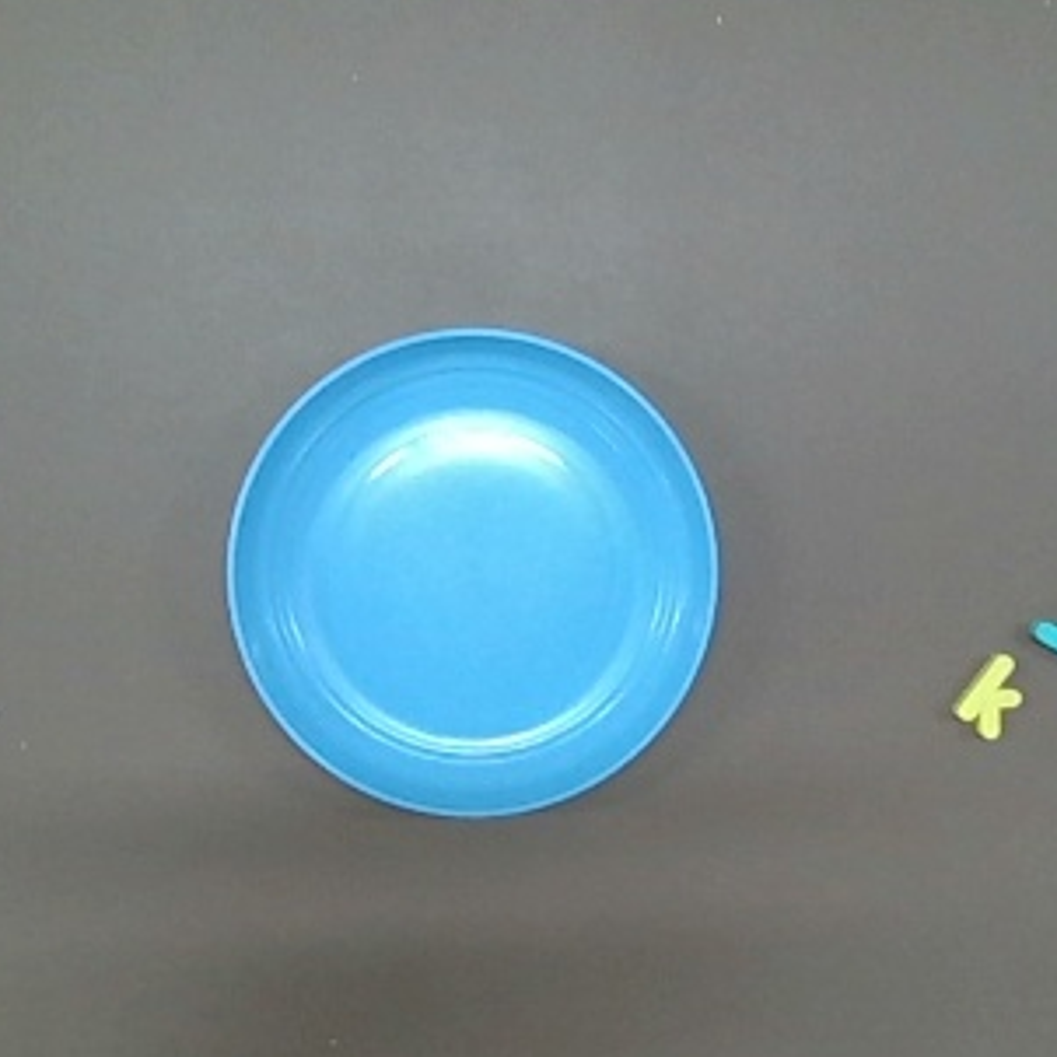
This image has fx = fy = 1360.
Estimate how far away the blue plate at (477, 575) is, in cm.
54.8
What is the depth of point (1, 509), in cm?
56.1
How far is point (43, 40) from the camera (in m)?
0.542
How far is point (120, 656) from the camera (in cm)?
56.9
